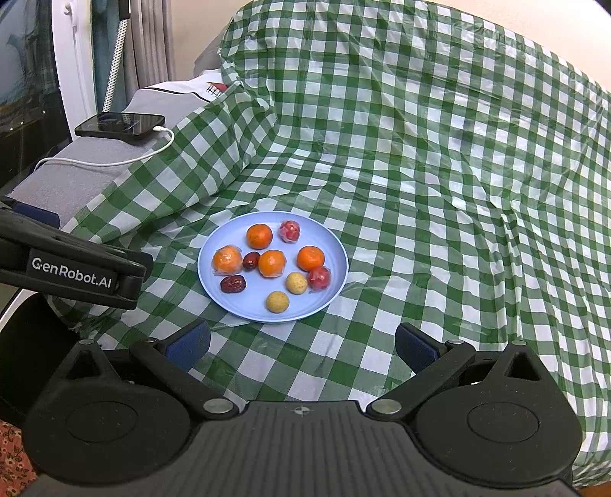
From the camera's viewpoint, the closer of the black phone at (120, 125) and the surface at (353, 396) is the surface at (353, 396).
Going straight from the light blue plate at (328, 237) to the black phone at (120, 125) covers 37.8 cm.
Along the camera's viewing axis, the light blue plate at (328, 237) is 42.1 cm out.
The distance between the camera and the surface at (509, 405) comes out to 4.7 cm.
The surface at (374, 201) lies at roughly 52.5 cm from the camera.
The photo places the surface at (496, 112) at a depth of 51.3 cm.
